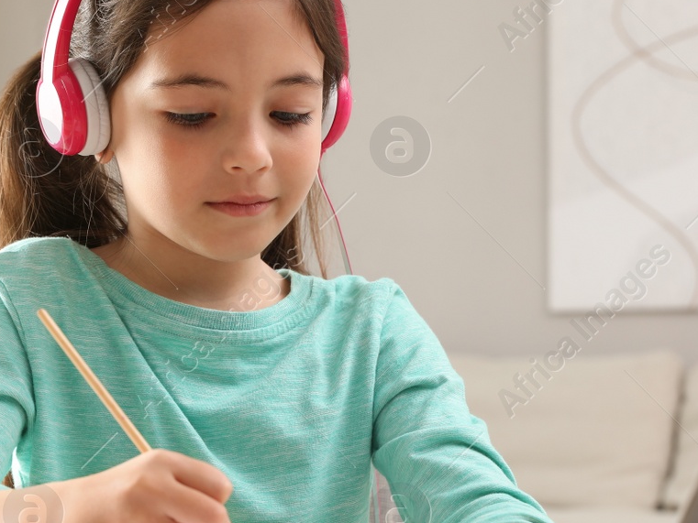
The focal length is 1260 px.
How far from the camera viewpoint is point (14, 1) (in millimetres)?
3765

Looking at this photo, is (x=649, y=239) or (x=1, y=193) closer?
(x=1, y=193)

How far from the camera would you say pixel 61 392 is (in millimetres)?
1041

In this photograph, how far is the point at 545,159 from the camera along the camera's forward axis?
11.5 feet

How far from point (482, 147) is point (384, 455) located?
2.52 meters

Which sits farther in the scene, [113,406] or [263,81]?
[263,81]

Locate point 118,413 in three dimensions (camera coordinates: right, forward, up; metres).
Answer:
(-0.12, 0.67, -0.08)

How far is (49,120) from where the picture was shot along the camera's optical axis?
1.06 meters

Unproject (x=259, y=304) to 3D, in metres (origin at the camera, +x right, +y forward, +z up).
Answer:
(-0.08, 1.18, -0.04)

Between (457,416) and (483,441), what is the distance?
0.06 metres

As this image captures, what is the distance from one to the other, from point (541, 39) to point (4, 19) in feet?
5.18

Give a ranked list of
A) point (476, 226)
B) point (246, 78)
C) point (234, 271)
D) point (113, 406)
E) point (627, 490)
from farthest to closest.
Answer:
point (476, 226), point (627, 490), point (234, 271), point (246, 78), point (113, 406)

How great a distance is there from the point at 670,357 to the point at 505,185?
0.65 metres

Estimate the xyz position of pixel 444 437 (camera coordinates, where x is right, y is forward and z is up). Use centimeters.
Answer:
(8, 101, -14)

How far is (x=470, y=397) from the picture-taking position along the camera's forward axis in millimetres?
3146

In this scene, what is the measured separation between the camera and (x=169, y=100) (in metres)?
0.98

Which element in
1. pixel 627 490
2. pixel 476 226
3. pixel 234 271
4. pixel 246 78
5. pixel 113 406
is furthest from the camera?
pixel 476 226

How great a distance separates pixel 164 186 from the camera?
996 mm

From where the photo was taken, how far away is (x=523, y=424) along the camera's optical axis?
3118 millimetres

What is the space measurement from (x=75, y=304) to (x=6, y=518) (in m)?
0.39

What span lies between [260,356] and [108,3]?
13.1 inches

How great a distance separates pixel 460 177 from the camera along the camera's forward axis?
139 inches

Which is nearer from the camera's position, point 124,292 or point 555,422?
point 124,292
